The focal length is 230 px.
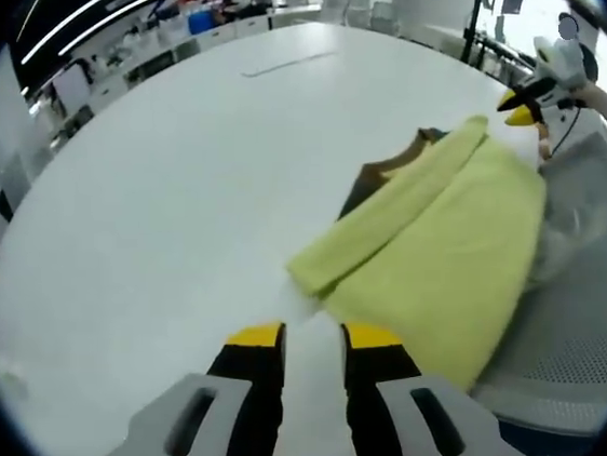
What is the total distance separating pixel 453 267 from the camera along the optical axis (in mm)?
161

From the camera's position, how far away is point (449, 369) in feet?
0.383

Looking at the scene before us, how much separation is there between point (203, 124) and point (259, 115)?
9.7 cm

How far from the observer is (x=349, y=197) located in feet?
0.701

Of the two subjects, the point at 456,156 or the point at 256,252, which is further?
the point at 456,156

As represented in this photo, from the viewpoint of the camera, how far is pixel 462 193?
0.202 m

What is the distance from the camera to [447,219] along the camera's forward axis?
0.187 m

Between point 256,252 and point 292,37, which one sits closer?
point 256,252

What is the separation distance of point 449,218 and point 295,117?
242 millimetres

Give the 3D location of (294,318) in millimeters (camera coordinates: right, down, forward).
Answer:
(-7, 67, 161)

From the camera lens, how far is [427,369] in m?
0.122

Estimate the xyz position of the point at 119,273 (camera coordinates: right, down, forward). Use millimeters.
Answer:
(-205, 51, 190)

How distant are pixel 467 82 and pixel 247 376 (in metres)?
0.723

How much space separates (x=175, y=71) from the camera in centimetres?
59.4

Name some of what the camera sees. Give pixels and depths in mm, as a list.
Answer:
- yellow fabric garment (442, 249): 172 mm

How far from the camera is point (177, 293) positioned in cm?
17.7

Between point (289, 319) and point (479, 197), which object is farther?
point (479, 197)

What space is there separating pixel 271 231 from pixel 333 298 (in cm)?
8.1
